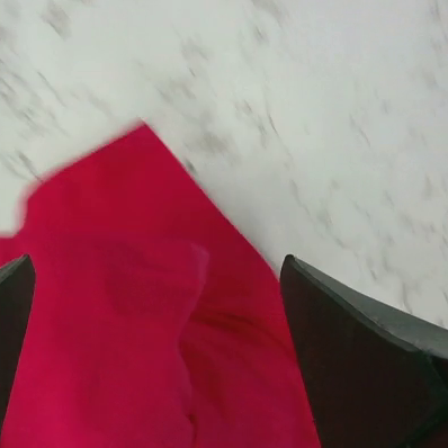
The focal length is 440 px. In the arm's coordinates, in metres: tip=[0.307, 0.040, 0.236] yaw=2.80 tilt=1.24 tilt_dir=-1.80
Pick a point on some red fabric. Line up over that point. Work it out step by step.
Red fabric: pixel (159, 370)
Where the gripper would land: (245, 324)
Offset right in the picture ≈ -0.067 m
Offset up in the picture ≈ -0.032 m
Picture right, in the arm's axes = (cos(yaw), sin(yaw)) = (cos(2.80), sin(2.80)) = (-0.942, 0.335)
Picture up, in the arm's axes = (-sin(yaw), cos(yaw)) = (-0.335, -0.942)
Move = offset right × picture right + offset up × picture up = -0.067 × (-0.942, 0.335) + (-0.032) × (-0.335, -0.942) = (0.074, 0.008) m
New position = tip + move = (0.307, 0.040) + (0.074, 0.008) = (0.381, 0.048) m
Distance to move = √(0.074² + 0.008²) = 0.074 m
Lined up before the move (within 0.02 m)? 0.074 ≥ 0.02, so no
